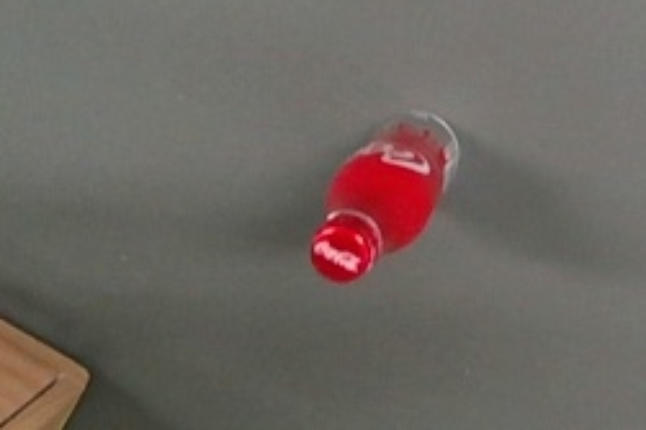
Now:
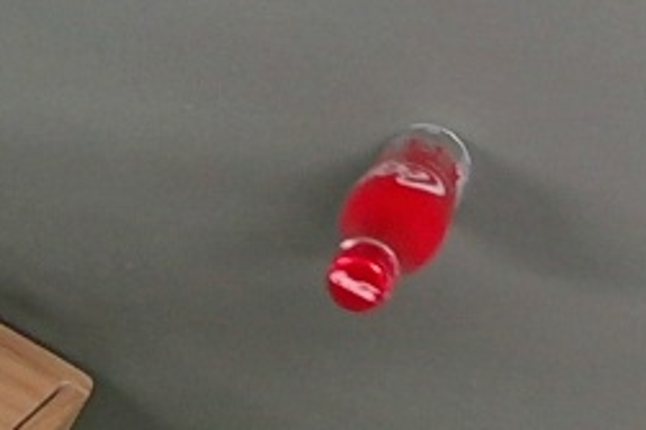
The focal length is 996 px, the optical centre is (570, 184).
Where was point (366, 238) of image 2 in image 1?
[350, 210]
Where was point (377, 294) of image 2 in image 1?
[359, 265]
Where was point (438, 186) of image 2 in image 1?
[424, 165]
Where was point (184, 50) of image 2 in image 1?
[175, 41]
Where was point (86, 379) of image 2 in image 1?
[82, 372]
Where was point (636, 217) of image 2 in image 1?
[625, 200]
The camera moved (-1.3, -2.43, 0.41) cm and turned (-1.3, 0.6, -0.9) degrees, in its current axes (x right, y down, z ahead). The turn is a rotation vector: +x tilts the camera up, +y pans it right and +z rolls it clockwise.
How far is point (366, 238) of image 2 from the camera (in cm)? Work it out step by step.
Same point in image 1: (350, 210)
Lens distortion: small
Corrected for the turn = (350, 210) rotated by (1.3, -0.6, 0.9) degrees = (339, 184)
Parallax in y = 184 - 238 = -54 px
Pixels from centre = 184 - 184 = 0 px
Depth = (focal length * move down - pixels from centre * move ahead) / parallax = (996 * (-2.43) - 0 * 0.41) / (-54) = (-2420.28 - 0) / (-54) = -2420.28 / (-54) = 44.8 cm
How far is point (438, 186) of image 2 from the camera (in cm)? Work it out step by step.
Same point in image 1: (424, 165)
Lens distortion: small
Corrected for the turn = (424, 165) rotated by (1.3, -0.6, 0.9) degrees = (414, 140)
Parallax in y = 140 - 186 = -46 px
Pixels from centre = 140 - 184 = -44 px
Depth = (focal length * move down - pixels from centre * move ahead) / parallax = (996 * (-2.43) - (-44) * 0.41) / (-46) = (-2420.28 - (-18.04)) / (-46) = -2402.24 / (-46) = 52.2 cm
